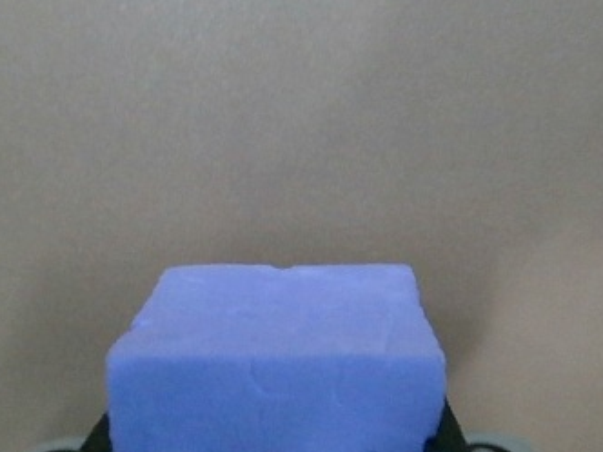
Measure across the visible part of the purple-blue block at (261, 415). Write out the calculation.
Real size ≈ 5.8 cm
Edge pixels: (109, 415), (440, 415)
Apparent size = 440 - 109 = 331 px
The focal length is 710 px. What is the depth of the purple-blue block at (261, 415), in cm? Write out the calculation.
Depth = focal length * real size / apparent size = 710 * 5.8 / 331 = 12.4 cm
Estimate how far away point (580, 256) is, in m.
0.210
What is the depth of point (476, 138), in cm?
20.4
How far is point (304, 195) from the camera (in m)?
0.199
